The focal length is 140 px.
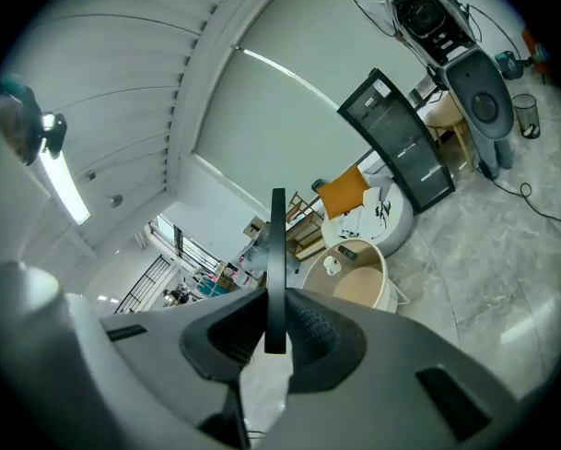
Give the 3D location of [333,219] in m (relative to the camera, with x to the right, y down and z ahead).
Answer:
(0.594, -0.067, 1.518)

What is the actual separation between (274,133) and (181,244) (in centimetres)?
545.7

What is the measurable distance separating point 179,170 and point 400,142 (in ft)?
10.05

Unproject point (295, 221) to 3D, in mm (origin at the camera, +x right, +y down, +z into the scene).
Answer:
(244, -54, 2291)

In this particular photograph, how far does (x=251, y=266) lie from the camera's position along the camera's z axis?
2.55m

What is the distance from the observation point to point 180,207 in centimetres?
280.5

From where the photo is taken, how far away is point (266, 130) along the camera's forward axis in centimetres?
155.8

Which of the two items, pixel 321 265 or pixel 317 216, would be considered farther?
pixel 317 216

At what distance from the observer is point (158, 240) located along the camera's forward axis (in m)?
5.53

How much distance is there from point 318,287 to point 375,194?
0.96 metres

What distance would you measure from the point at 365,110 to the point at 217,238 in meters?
3.33

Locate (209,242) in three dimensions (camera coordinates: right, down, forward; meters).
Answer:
(-1.816, 0.444, 3.335)

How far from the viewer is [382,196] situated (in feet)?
3.53

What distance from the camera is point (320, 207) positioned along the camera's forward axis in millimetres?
1843

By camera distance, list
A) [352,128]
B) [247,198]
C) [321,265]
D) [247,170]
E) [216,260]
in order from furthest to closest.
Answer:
[216,260]
[247,198]
[247,170]
[352,128]
[321,265]

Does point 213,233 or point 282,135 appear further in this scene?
point 213,233

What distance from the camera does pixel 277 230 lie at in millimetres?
128

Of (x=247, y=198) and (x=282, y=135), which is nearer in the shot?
(x=282, y=135)

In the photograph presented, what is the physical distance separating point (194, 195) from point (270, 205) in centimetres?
151.6

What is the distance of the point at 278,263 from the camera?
11.6 centimetres

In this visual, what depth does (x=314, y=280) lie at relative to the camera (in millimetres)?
1011

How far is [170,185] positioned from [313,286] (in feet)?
10.20

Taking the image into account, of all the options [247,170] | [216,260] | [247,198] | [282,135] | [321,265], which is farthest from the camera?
[216,260]
